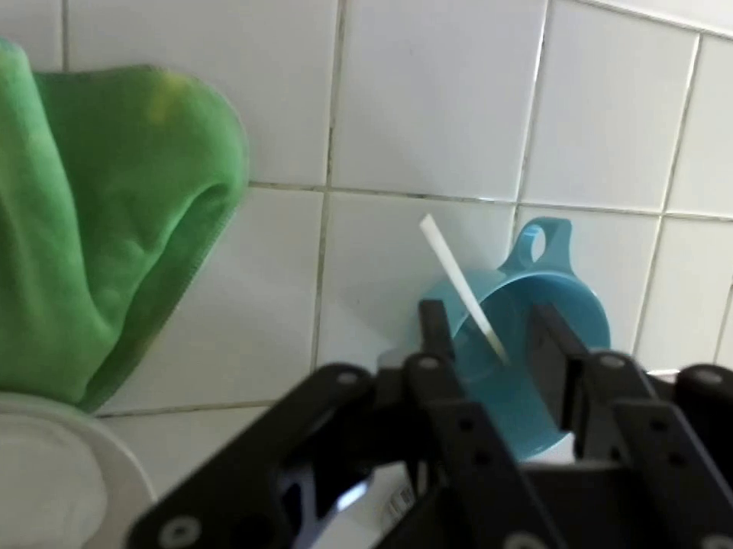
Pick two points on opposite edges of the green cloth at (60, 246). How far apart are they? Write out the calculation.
True size ≈ 12.8 cm
Endpoints: (48, 396), (75, 74)
Apparent size = √((75 − 48)² + (396 − 74)²) = 323 px
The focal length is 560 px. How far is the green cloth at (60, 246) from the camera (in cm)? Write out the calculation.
Depth = focal length × true size ÷ apparent size = 560 × 12.8 ÷ 323 = 22.2 cm
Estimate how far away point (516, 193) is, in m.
0.314
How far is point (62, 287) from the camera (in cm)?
21.3
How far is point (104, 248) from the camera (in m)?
0.233
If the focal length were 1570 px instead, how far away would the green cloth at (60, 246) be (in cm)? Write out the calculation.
Depth = focal length × true size ÷ apparent size = 1570 × 12.8 ÷ 323 = 62.2 cm
